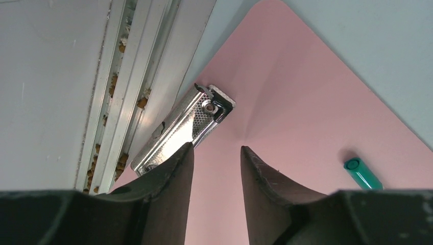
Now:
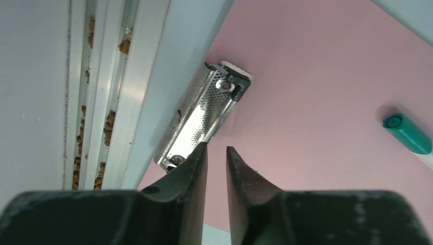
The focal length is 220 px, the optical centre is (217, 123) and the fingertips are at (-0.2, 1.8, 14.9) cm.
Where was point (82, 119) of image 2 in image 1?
[95, 155]
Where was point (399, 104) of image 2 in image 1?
[357, 149]
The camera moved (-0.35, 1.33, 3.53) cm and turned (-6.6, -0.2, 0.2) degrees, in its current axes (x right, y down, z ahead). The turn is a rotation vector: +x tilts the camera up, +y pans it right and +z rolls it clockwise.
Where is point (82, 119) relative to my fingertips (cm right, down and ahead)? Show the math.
Same point in image 1: (95, 155)
Lens distortion: small
Corrected for the turn = (95, 155) rotated by (6.6, 0.2, -0.2) degrees = (97, 130)
Shift in x = 97 - 82 = 15 px
Pixels from centre = 97 - 217 = -120 px
Depth = (focal length * move right - pixels from centre * move ahead) / shift = (220 * (-0.35) - (-120) * 3.53) / 15 = (-77 - (-423.6)) / 15 = 346.6 / 15 = 23.1 cm
Right of the camera = (x - centre x) * depth / focal length = (82 - 217) * 23.1 / 220 = -14.2 cm
Down from the camera = (y - centre y) * depth / focal length = (119 - 123) * 23.1 / 220 = -0.4 cm
Offset = (right, down, depth) - fingertips = (-14.2, -0.4, 23.1) - (-0.2, 1.8, 14.9) = (-14.0, -2.2, 8.2) cm
If I closed now, would that point be between the fingertips? no
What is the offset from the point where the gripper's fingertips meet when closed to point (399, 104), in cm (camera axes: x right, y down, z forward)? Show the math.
Same point in image 1: (357, 149)
Lens distortion: small
Corrected for the turn = (357, 149) rotated by (6.6, 0.2, -0.2) degrees = (357, 123)
Shift in x = 357 - 399 = -42 px
Pixels from centre = 357 - 217 = 140 px
Depth = (focal length * move right - pixels from centre * move ahead) / shift = (220 * (-0.35) - 140 * 3.53) / (-42) = (-77 - 494.2) / (-42) = -571.2 / (-42) = 13.6 cm
Right of the camera: about 11.4 cm
Down from the camera: about -1.2 cm
Offset = (right, down, depth) - fingertips = (11.4, -1.2, 13.6) - (-0.2, 1.8, 14.9) = (11.6, -3.0, -1.3) cm
If I closed now, would that point be between the fingertips? no
